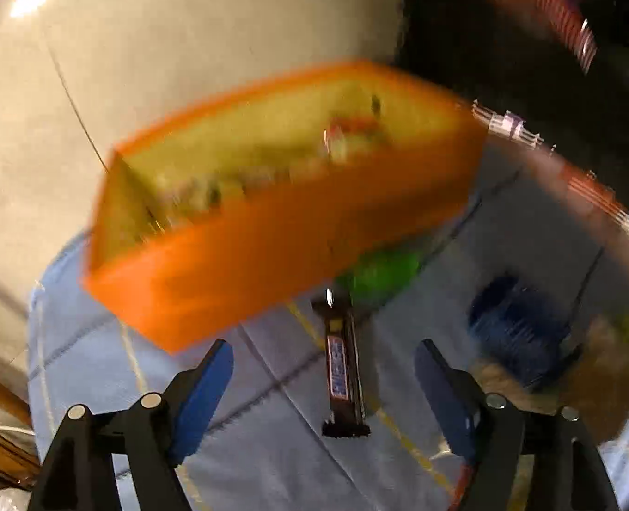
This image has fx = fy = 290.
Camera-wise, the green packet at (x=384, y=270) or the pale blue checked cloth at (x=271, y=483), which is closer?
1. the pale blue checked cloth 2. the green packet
1
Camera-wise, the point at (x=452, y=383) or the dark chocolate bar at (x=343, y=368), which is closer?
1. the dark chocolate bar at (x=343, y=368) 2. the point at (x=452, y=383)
2
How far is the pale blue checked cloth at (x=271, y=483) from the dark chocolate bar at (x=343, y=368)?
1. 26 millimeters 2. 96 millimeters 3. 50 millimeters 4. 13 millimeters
2
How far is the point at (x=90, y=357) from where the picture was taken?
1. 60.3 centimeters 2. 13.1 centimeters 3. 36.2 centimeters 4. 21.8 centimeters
4
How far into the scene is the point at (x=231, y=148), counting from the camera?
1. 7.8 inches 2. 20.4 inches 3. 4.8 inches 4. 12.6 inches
4
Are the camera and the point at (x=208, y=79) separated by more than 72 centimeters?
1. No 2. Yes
1
